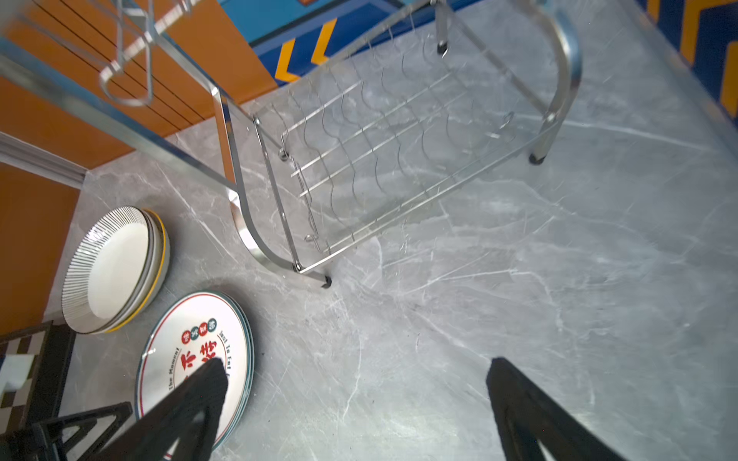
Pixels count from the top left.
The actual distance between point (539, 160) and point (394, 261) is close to 21 cm.
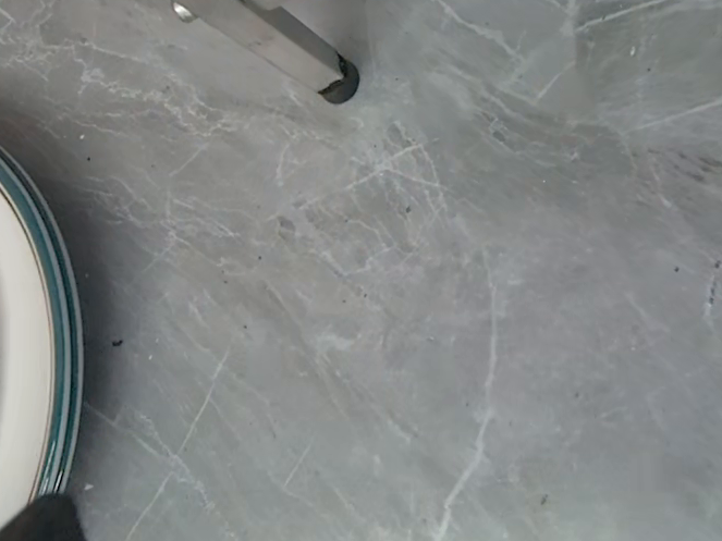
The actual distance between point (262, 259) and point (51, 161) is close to 10 cm.
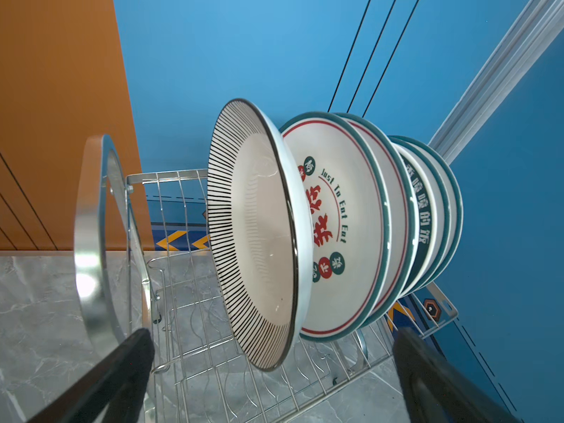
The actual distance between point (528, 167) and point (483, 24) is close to 22 cm.
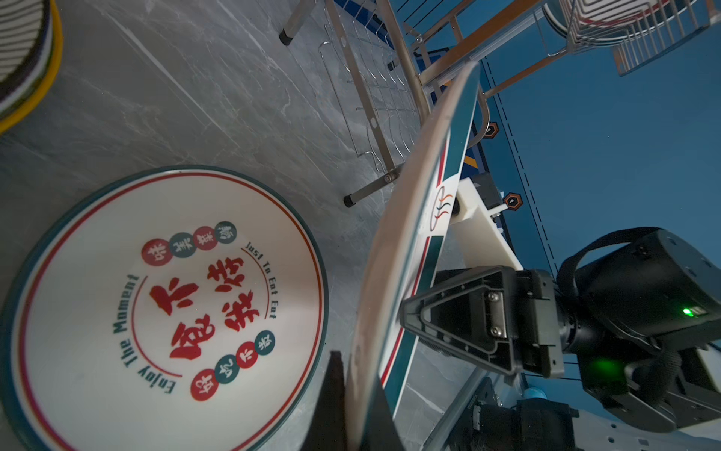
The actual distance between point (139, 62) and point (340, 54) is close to 32 cm.
